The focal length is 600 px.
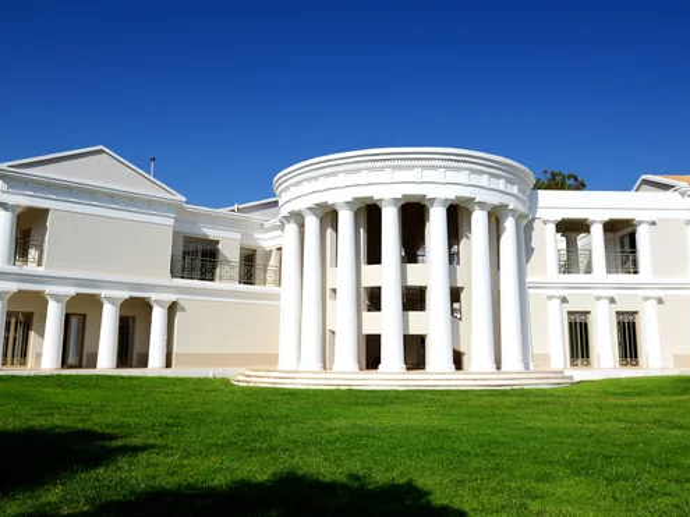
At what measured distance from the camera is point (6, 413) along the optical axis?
35.3 feet

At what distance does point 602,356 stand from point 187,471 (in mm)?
21936

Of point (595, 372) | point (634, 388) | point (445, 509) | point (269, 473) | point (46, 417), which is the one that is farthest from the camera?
point (595, 372)

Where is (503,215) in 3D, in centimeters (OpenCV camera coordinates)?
(573, -156, 2162)

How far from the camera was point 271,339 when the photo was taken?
90.3 feet

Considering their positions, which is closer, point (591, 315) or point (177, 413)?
point (177, 413)

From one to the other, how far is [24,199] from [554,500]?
21902 millimetres

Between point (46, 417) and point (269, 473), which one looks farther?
point (46, 417)

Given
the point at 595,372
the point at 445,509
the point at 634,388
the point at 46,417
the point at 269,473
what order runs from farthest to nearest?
1. the point at 595,372
2. the point at 634,388
3. the point at 46,417
4. the point at 269,473
5. the point at 445,509

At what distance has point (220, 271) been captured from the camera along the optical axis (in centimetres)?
2827

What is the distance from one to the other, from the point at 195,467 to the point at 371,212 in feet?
60.1

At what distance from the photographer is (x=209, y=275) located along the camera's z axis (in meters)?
28.1

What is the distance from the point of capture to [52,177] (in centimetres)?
2268

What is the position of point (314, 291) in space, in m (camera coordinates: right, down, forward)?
(-1.07, 1.17, 21.20)

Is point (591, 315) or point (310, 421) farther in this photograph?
point (591, 315)

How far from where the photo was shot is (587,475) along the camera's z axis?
6.65m

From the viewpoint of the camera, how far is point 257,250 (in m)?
30.1

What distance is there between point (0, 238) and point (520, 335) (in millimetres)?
18510

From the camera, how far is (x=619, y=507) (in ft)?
18.1

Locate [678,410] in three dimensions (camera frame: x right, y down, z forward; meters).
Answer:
(6.66, 3.04, 11.90)

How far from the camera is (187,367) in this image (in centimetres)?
2498

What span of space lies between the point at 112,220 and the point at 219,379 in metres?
7.98

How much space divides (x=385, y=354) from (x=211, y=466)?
41.0 ft
